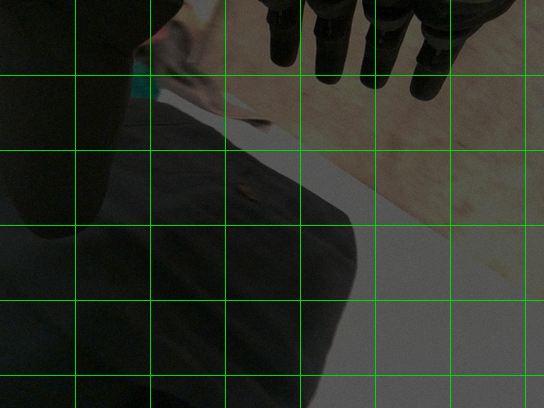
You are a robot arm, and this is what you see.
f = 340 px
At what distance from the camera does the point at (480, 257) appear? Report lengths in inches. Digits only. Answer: 25.7
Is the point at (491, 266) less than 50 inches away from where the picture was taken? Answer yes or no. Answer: yes
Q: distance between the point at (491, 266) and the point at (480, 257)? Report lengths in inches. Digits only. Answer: 1.0
